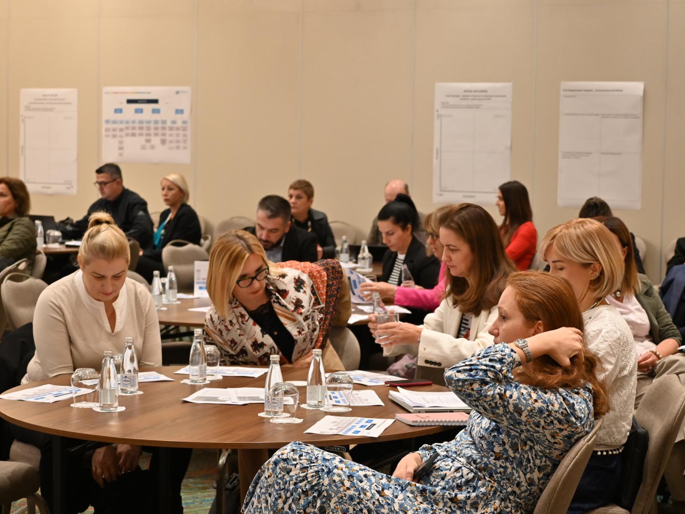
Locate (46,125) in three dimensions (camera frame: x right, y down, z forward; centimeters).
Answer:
(-392, -174, 1095)

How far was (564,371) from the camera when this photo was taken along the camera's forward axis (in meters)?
2.34

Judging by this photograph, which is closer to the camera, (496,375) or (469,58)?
(496,375)

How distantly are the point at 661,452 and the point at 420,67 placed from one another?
7446 mm

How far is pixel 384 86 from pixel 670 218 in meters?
3.54

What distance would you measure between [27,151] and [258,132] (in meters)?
3.30

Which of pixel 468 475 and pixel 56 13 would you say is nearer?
pixel 468 475

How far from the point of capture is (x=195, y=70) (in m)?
10.3

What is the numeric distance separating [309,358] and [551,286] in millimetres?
1789

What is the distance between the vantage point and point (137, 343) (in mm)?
3812

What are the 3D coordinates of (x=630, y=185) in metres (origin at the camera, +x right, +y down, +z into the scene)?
(3.15, -0.78, 9.01)

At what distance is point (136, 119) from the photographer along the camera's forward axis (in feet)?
34.7

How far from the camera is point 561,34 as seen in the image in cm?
905

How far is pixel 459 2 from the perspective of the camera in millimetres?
9358

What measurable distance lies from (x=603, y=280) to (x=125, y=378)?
189 centimetres

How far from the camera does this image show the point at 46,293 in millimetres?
3542

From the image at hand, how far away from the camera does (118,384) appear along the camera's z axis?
3.29 meters

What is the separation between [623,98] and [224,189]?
483 cm

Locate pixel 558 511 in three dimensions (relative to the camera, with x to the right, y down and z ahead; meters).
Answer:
(0.59, 0.69, 2.25)

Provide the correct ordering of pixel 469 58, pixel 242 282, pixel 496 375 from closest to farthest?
pixel 496 375 < pixel 242 282 < pixel 469 58

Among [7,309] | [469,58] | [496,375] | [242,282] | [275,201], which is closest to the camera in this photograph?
[496,375]

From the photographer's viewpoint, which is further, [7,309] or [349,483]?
[7,309]

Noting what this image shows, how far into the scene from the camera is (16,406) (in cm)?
301
